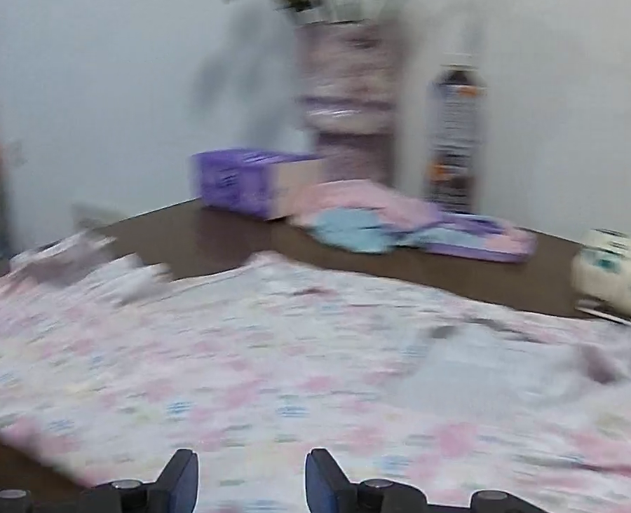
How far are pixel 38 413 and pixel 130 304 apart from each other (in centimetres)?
13.6

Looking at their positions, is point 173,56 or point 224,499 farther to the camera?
point 173,56

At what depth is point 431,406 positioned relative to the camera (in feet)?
0.894

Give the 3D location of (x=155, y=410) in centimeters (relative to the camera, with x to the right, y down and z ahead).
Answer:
(-8.5, 8.2, 26.3)

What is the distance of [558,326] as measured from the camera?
0.358m

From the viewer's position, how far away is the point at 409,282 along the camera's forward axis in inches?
17.85

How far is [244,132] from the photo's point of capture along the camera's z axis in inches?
36.43

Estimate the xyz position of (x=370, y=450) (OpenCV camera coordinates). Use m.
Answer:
(0.027, 0.089, 0.230)

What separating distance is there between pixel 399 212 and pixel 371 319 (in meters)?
0.232

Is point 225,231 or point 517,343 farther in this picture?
point 225,231

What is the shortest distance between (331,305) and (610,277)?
23.4 centimetres

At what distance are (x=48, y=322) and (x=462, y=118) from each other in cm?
51.0

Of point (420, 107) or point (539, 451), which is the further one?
point (420, 107)

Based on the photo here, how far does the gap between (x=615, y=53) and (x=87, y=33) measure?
1.134 m

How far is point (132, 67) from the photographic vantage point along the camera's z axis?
1066mm

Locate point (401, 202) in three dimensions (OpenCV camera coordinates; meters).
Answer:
(0.098, -0.062, 0.593)

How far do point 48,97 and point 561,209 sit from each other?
1.329 metres

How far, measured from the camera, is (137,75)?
41.81 inches

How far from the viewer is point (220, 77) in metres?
0.925

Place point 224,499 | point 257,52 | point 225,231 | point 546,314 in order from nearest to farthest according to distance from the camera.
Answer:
point 224,499
point 546,314
point 225,231
point 257,52

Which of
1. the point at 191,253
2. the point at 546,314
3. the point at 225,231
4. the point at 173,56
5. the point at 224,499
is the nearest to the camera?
the point at 224,499

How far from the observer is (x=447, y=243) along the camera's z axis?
0.525m

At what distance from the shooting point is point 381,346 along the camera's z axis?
13.21 inches
